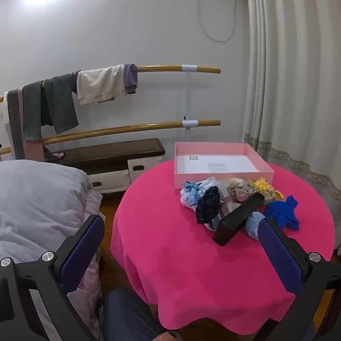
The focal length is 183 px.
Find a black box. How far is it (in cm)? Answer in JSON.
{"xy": [238, 219], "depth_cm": 32.4}
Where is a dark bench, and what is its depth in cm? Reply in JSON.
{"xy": [112, 150], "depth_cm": 157.8}
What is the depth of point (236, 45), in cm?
171.2
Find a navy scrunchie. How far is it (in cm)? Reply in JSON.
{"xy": [209, 205], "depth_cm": 36.1}
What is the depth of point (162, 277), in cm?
27.2
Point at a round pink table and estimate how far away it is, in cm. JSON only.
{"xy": [180, 253], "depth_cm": 32.1}
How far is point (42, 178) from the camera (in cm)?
51.8
